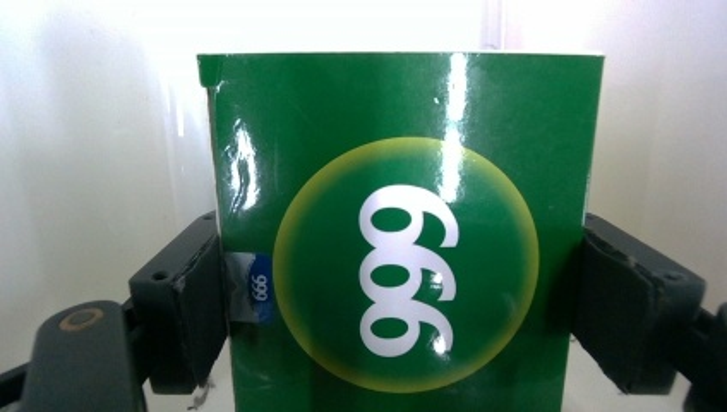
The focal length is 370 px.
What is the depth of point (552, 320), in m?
0.081
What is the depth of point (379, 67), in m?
0.069
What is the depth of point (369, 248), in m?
0.076
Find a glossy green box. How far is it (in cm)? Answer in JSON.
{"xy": [402, 158], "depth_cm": 7.2}
